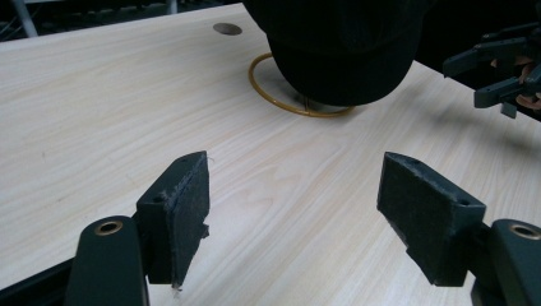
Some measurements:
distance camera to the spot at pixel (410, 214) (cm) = 8
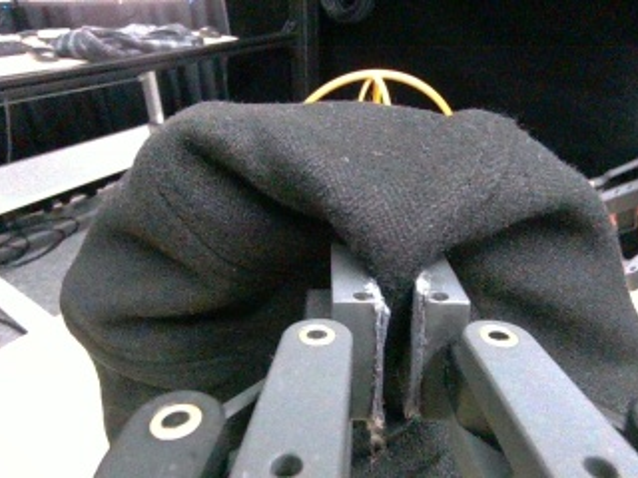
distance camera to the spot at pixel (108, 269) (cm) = 12
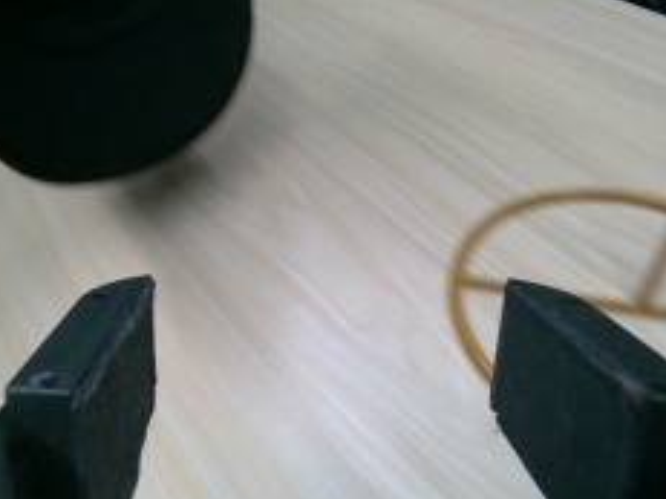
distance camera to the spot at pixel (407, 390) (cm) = 26
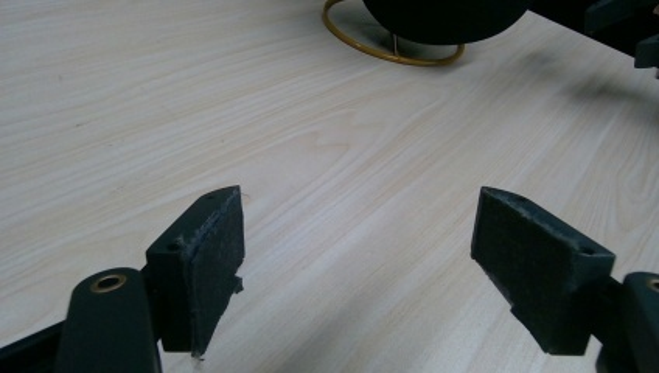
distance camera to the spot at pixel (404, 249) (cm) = 18
